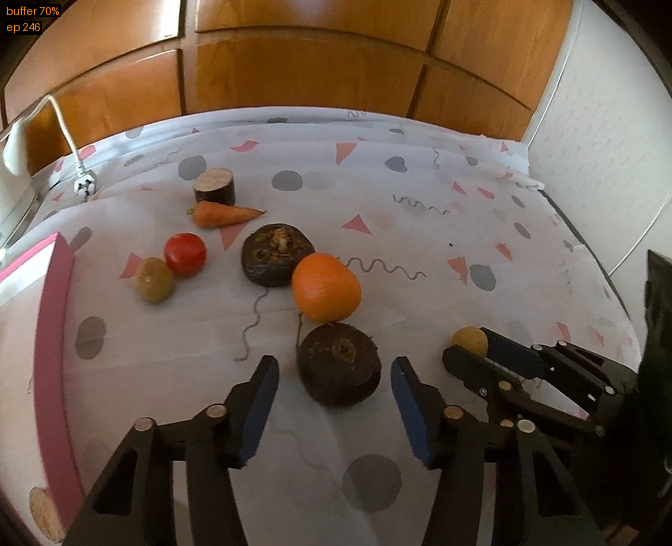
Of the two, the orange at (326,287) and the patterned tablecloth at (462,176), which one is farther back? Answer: the patterned tablecloth
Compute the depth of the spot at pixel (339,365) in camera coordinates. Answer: approx. 117 mm
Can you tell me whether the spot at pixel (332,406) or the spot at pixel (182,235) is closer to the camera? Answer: the spot at pixel (332,406)
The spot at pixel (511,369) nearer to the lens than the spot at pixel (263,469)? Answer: no
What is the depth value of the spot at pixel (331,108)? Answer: approx. 335 mm
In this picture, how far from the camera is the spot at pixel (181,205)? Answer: approx. 191 mm
